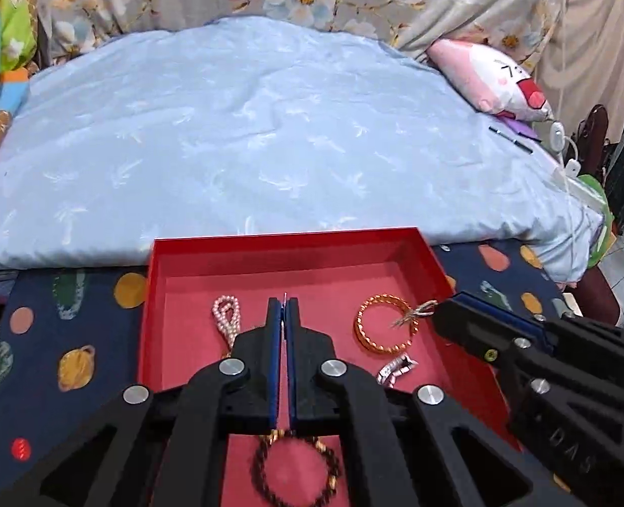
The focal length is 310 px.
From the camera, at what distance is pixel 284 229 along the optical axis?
0.907 feet

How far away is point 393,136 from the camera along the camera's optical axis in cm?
45.4

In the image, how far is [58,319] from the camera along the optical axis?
7.94 inches

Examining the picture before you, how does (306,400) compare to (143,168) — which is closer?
(306,400)

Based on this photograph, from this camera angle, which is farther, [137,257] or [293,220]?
[293,220]

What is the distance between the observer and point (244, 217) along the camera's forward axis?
0.903 ft

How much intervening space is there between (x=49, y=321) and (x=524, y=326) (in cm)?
33.7

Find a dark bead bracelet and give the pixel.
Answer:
(297, 477)

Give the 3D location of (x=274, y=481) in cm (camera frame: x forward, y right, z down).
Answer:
(16.7, -2.0, 15.4)

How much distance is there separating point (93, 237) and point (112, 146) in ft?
0.504

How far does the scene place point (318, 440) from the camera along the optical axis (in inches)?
7.42

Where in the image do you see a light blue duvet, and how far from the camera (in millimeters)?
(258, 139), 365 millimeters

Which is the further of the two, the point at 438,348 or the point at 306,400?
the point at 438,348

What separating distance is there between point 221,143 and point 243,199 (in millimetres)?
106

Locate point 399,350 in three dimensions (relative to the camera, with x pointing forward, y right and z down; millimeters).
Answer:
(249, 75, 83)

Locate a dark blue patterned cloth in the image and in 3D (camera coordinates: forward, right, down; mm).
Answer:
[80,331], at (202, -191, 71)

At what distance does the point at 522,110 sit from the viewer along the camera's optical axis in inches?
28.09

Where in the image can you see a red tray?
(426, 263)

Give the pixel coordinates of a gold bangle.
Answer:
(384, 327)

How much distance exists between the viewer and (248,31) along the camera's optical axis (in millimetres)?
694

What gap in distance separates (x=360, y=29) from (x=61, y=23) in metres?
0.947

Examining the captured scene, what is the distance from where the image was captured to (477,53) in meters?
0.714

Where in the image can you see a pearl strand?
[228,313]
